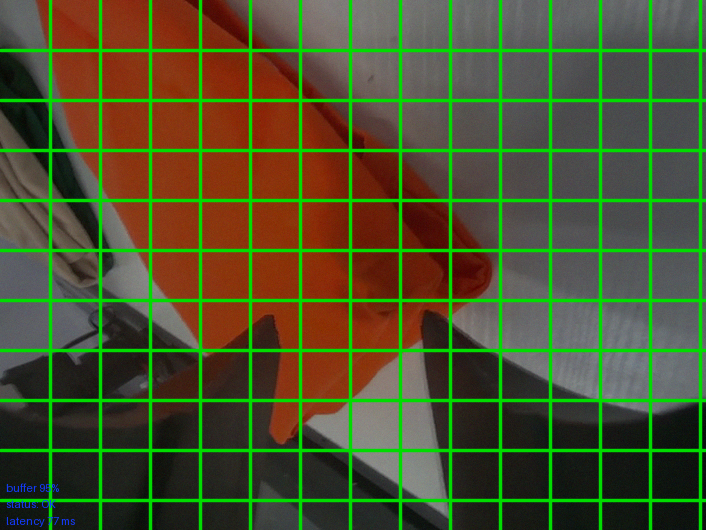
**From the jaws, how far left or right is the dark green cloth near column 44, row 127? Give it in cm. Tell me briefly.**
About 28.3 centimetres to the left, I think.

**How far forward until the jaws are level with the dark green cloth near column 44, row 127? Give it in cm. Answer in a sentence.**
That'd be 26.8 centimetres.

